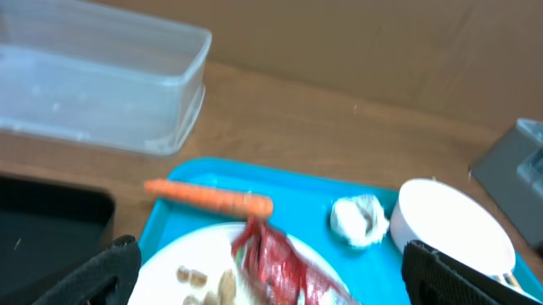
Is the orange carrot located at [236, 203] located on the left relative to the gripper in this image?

Yes

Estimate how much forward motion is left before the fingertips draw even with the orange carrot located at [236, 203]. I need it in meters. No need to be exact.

0.15

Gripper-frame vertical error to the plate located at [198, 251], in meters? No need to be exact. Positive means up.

-0.11

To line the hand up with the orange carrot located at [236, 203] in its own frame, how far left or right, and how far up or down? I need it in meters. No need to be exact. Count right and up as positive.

(-0.03, -0.09)

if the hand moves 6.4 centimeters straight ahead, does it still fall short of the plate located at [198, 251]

Yes

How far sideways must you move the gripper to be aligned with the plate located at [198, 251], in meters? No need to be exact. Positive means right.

-0.06

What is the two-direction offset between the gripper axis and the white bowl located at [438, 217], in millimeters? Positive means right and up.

(194, -136)

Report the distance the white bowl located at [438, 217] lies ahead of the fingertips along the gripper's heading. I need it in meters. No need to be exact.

0.18

